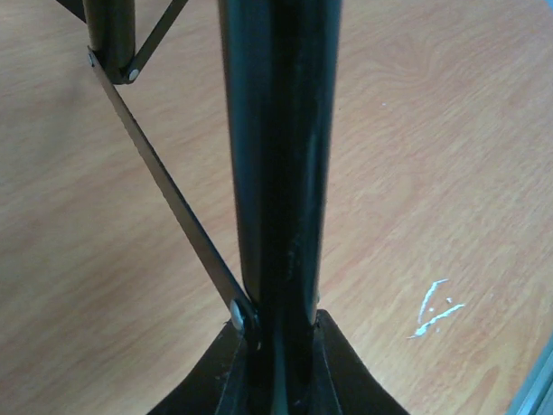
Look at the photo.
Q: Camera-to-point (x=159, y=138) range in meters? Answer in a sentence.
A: I'd say 0.190m.
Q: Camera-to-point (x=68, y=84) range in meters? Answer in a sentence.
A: I'd say 0.182m.
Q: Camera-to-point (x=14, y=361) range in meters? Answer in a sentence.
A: I'd say 0.143m.
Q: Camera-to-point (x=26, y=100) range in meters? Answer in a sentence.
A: I'd say 0.173m.
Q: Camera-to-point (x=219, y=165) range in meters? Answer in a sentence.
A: I'd say 0.198m.
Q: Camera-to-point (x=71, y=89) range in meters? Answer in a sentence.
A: I'd say 0.182m.
